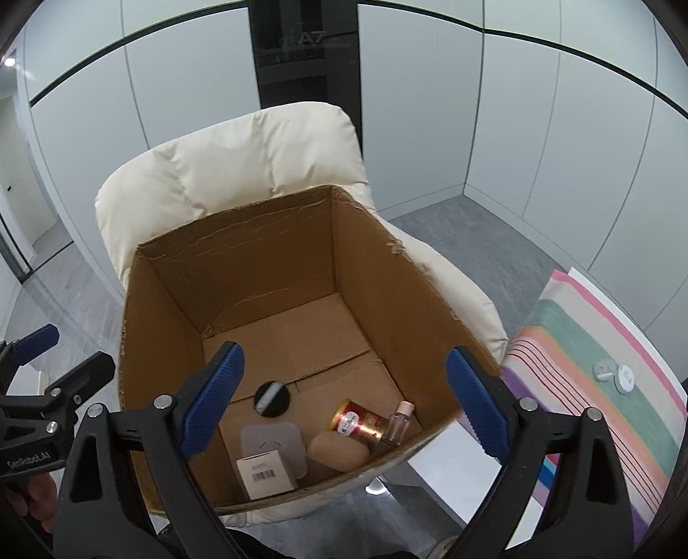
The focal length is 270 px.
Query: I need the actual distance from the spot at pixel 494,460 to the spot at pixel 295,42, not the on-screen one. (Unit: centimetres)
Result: 106.5
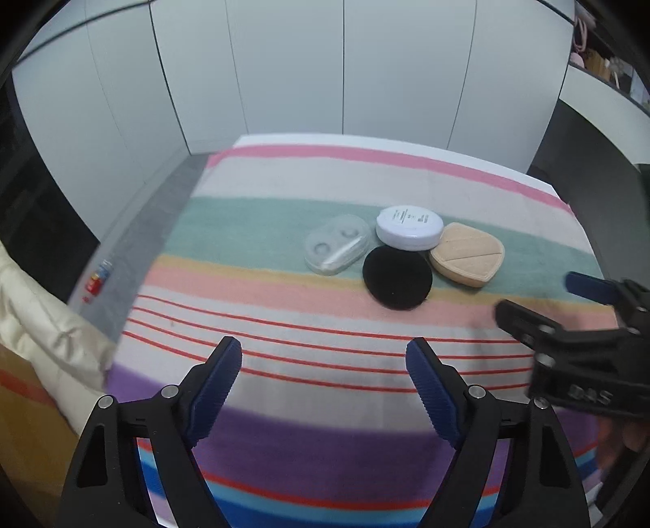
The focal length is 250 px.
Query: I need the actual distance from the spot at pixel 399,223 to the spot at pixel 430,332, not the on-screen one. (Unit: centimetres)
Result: 8.5
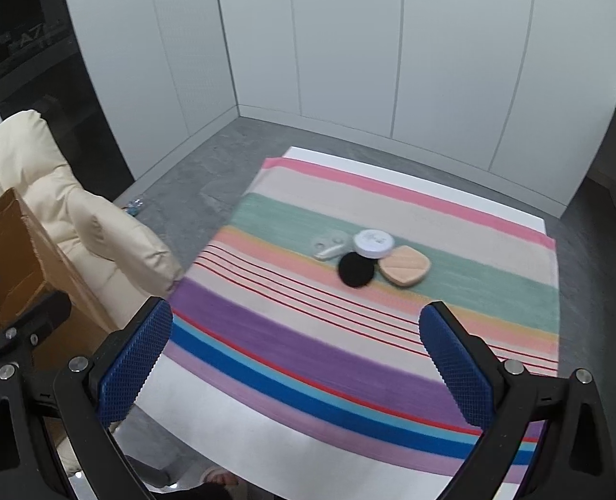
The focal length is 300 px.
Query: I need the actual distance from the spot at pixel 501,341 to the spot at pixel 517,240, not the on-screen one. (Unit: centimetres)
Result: 19.2
